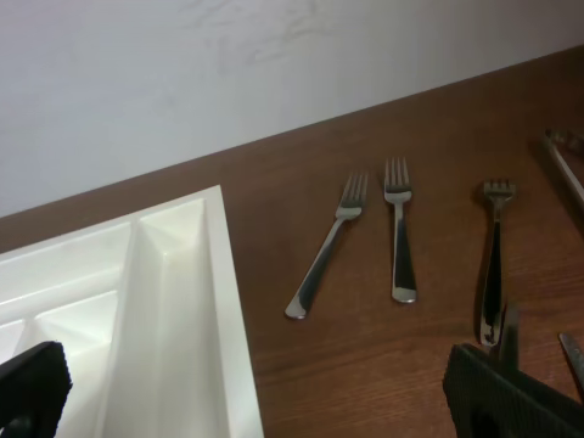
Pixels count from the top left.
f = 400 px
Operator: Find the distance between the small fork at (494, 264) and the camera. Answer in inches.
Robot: Roughly 12.5 in.
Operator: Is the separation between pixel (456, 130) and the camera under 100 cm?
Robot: Yes
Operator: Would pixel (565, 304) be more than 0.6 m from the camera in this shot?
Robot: No
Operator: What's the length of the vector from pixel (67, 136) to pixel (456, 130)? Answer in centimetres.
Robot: The distance is about 53.9 cm.
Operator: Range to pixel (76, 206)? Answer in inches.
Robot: About 22.2 in.
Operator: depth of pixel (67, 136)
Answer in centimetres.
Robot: About 55.8 cm from the camera.
